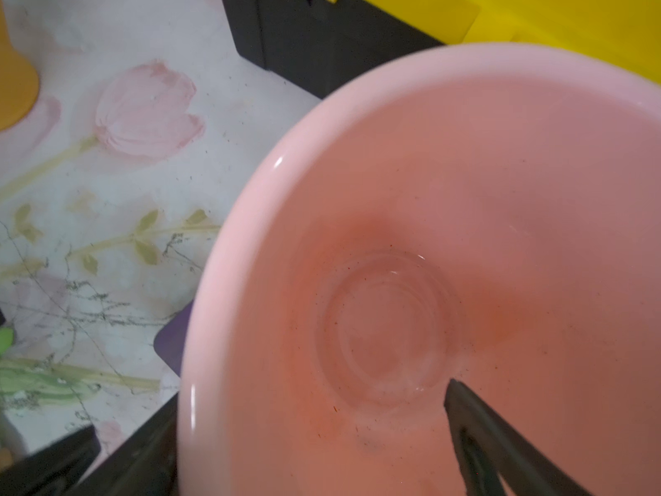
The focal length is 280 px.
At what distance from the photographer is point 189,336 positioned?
0.07 meters

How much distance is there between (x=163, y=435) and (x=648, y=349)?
0.21m

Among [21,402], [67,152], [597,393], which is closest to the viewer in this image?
[597,393]

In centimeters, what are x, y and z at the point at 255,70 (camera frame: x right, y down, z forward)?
(-8.4, -18.4, 30.4)

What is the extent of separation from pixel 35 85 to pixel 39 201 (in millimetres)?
121

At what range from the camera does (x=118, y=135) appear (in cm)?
27.3

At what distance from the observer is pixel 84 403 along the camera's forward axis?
224mm

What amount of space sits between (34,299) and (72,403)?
9.2 cm

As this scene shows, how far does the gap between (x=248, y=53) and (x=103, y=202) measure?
0.667ft

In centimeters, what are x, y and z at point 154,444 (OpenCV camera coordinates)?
(-4.5, 4.7, 7.1)

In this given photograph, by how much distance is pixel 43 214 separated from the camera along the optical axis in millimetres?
250

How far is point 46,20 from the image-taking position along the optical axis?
29.1 cm

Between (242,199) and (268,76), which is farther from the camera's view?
(268,76)

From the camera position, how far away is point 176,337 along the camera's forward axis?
0.22 m

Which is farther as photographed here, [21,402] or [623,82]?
[21,402]

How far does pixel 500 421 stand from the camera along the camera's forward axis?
3.04 inches

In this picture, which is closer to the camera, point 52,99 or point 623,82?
point 623,82

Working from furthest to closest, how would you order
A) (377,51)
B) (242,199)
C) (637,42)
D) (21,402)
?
(21,402) → (377,51) → (637,42) → (242,199)

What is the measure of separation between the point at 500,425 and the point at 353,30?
214mm

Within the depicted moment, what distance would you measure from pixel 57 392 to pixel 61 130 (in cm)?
23.2

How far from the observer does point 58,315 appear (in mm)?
235

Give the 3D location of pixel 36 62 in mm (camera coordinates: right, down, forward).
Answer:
(-315, -185, 281)

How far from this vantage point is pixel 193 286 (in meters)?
0.25
